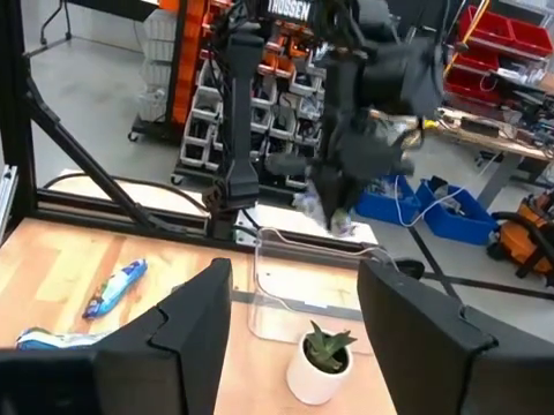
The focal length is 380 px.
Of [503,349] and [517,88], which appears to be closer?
[503,349]

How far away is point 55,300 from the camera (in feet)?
1.769

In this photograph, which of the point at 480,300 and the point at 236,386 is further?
the point at 480,300

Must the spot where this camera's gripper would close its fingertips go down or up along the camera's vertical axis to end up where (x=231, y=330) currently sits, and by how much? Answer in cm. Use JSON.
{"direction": "down", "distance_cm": 17.5}

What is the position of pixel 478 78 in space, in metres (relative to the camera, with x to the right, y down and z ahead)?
(2.293, -1.469, 4.358)

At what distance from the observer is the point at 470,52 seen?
4307 mm

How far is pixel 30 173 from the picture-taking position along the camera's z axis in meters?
0.621

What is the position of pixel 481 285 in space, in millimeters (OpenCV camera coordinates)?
(1279, 489, 2381)

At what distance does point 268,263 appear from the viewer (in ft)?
2.443

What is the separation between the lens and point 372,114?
42.2 cm

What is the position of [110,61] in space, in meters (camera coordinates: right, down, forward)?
(-1.852, -1.616, 4.044)

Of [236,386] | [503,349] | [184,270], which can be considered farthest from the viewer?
[184,270]

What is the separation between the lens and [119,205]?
67.2 centimetres

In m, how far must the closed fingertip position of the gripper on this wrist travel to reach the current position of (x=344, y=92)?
0.356

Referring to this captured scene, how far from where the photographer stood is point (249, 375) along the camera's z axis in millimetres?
530

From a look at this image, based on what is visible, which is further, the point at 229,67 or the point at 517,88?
the point at 517,88

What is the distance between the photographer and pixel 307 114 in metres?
2.224

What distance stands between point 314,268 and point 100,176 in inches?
17.41

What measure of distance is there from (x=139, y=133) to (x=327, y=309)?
8.207 feet

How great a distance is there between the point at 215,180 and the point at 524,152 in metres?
2.421

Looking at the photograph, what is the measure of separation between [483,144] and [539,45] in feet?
9.408

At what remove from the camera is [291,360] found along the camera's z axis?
570mm

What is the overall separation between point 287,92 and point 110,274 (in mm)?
1831

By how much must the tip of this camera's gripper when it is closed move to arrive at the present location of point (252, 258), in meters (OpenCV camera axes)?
(-0.056, 0.083, 0.632)

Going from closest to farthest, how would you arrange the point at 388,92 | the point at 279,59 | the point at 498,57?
the point at 388,92 < the point at 279,59 < the point at 498,57

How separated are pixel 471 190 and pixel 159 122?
2.727 m

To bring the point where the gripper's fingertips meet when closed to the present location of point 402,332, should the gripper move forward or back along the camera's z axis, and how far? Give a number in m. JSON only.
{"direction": "back", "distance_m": 0.028}
